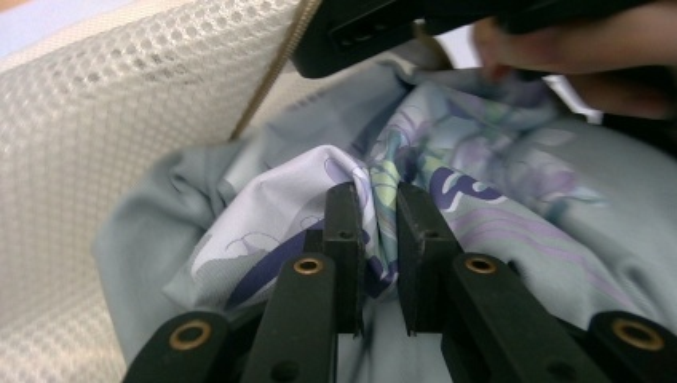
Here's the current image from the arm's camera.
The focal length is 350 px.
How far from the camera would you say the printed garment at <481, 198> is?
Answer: About 9.6 cm.
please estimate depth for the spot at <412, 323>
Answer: About 7.8 cm.
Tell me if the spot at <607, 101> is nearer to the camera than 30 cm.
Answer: Yes.
